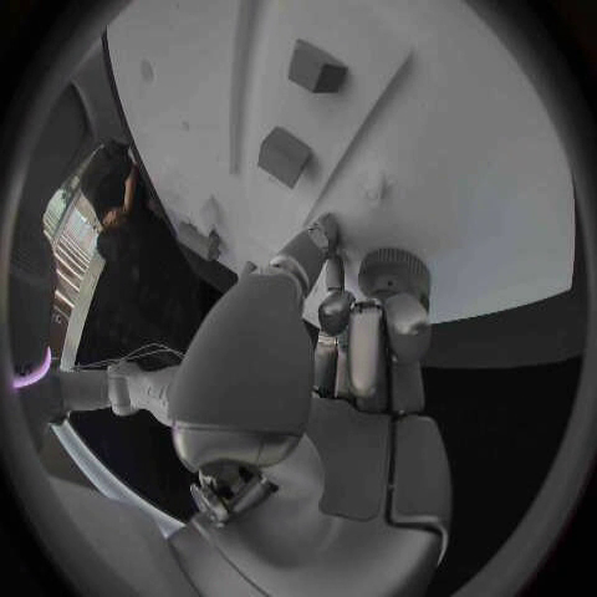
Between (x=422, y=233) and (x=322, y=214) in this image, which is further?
(x=322, y=214)

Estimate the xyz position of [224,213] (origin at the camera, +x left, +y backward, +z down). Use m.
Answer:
(0.085, -0.170, -0.077)

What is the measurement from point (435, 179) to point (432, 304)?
10.1 centimetres

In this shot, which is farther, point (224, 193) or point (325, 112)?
point (224, 193)

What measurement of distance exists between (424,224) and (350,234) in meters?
0.053

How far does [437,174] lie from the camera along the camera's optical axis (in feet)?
0.195

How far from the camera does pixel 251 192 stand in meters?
0.122

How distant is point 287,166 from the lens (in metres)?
0.070

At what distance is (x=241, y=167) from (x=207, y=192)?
0.209 feet

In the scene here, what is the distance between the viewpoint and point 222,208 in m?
0.164

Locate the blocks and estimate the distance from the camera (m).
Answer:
[284,156], 0.067 m

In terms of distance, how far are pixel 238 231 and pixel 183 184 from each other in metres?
0.081

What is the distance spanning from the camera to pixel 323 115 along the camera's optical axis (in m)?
0.059

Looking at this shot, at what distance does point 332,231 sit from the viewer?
4.34 inches

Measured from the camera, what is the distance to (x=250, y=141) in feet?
0.297

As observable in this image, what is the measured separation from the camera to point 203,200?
15.9 centimetres

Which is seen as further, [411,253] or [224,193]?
[224,193]

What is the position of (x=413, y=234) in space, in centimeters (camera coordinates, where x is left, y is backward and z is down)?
(-7.3, -9.2, -3.3)
